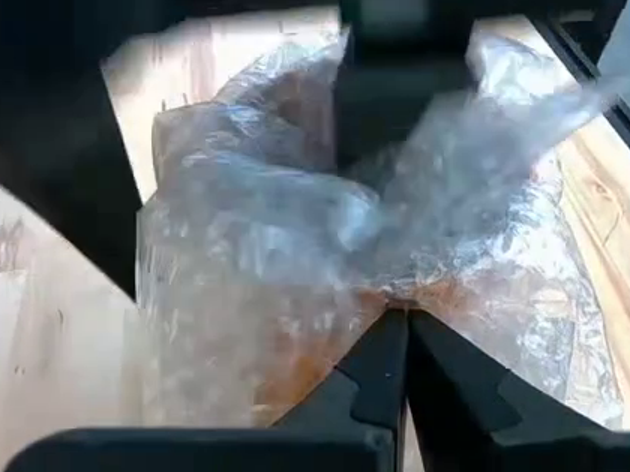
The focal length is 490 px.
Between the spot at (588, 140) and the spot at (324, 357), the one that lies farther from the camera is the spot at (588, 140).
The distance from the camera to the bubble wrap at pixel (389, 292) comes out to 10.5cm.
Checking the spot at (203, 201) against the spot at (624, 236), the one with less depth is the spot at (203, 201).
The distance from the camera to the spot at (332, 234) is 11.4cm.
The spot at (542, 283) has a depth from the camera of 11.6cm.
The spot at (390, 198) appears at a camera distance of 11.8cm.
